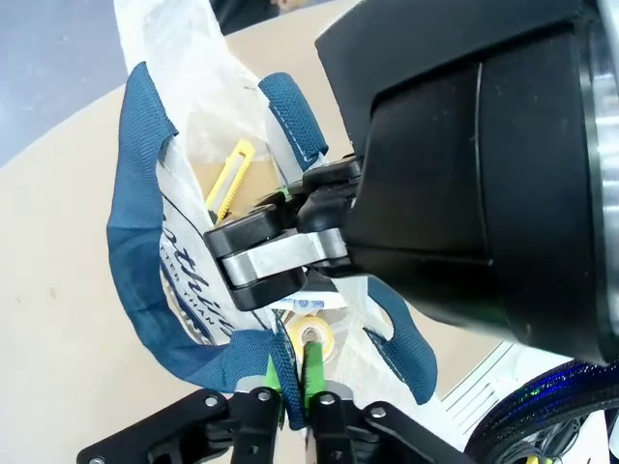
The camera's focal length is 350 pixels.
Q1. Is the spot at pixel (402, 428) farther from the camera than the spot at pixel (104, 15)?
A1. nope

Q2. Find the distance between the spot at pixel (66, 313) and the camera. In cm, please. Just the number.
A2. 35.7

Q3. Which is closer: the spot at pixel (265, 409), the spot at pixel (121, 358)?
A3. spot at pixel (265, 409)

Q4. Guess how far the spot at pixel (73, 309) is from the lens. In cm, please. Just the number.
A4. 36.0

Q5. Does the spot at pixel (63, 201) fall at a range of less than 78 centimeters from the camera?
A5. yep

